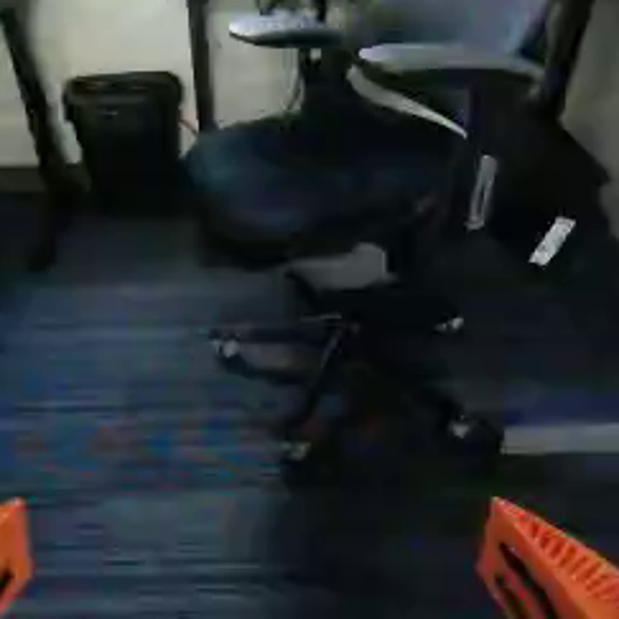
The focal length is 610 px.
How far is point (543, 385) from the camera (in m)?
1.43
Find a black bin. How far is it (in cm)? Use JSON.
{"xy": [126, 141], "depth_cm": 198.1}
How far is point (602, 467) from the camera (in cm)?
124.6
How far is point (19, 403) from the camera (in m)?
1.46
